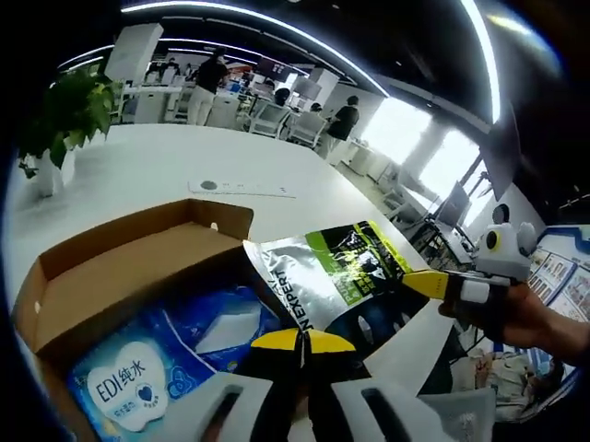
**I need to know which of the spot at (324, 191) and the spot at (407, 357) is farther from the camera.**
That would be the spot at (324, 191).

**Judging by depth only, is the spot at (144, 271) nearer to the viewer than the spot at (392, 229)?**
Yes

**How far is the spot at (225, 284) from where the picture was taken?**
I'd estimate 20.1 centimetres.

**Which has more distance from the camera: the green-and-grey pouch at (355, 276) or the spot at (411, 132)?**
Looks like the spot at (411, 132).

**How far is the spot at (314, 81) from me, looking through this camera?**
It's roughly 398.3 centimetres from the lens.

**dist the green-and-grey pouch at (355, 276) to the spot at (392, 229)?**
Somewhere around 64.0 centimetres.

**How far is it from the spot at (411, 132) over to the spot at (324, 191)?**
That's roughly 440.0 centimetres.

